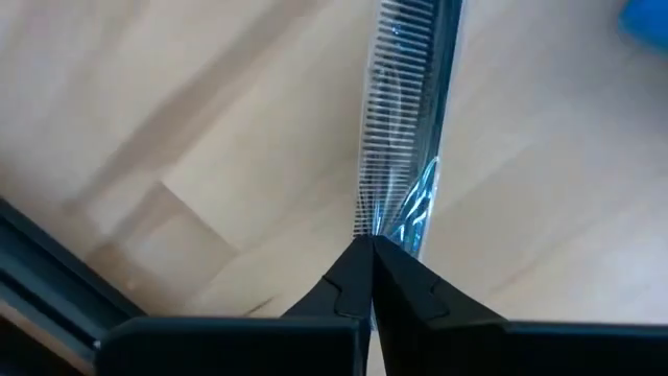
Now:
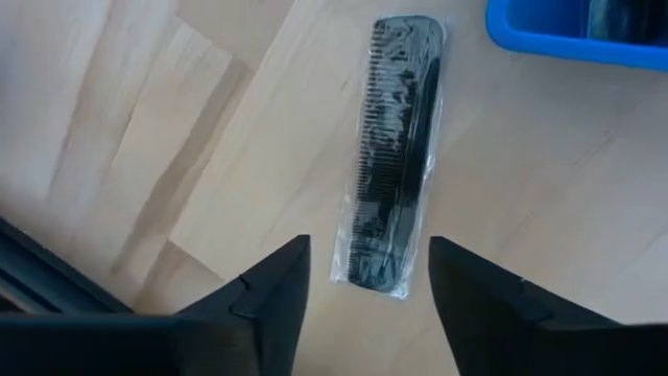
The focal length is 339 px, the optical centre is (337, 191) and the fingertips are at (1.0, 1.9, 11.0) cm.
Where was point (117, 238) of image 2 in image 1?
[80, 171]
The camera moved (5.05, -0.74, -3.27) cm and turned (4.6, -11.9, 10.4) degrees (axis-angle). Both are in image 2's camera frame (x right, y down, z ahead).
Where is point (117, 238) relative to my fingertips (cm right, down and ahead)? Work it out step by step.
In image 1: (80, 171)
Lens distortion: small
Without the rotation = (80, 171) rotated by (-4.6, 11.9, -10.4) degrees = (179, 234)
Shift in x = 179 - 117 = 62 px
Pixels from centre = 179 - 337 = -158 px
Depth = (focal length × move right - pixels from centre × move ahead) / shift = (339 × 5.05 - (-158) × (-3.27)) / 62 = (1711.95 - 516.66) / 62 = 1195.29 / 62 = 19.3 cm
Right of the camera = (x - centre x) × depth / focal length = (117 - 337) × 19.3 / 339 = -12.5 cm
Down from the camera = (y - centre y) × depth / focal length = (238 - 191) × 19.3 / 339 = 2.7 cm
From the fingertips = (right, down, depth) - fingertips = (-12.5, 2.7, 19.3) - (1.0, 1.9, 11.0) = (-13.5, 0.8, 8.3) cm
Between the fingers? no
